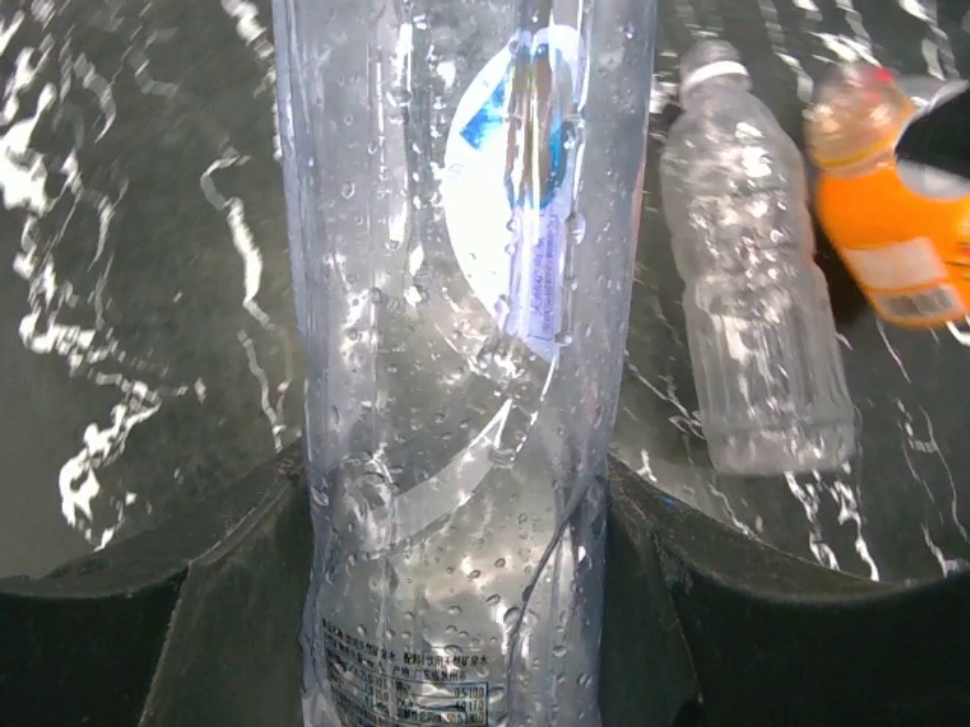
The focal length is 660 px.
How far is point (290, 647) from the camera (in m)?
0.114
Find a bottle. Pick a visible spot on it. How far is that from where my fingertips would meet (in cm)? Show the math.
Where the fingertips would meet: pixel (445, 448), depth: about 14.9 cm
Bottle: pixel (778, 423), depth: about 33.7 cm
Forward = object depth - fingertip depth = 33.7 - 14.9 = 18.8 cm
Right of the fingertips: about 16.9 cm
Down from the fingertips: about 1.0 cm
Total distance = sqrt(forward^2 + right^2 + down^2) = sqrt(18.8^2 + 16.9^2 + 1.0^2) = 25.3 cm
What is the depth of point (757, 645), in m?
0.053
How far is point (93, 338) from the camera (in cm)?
29.5
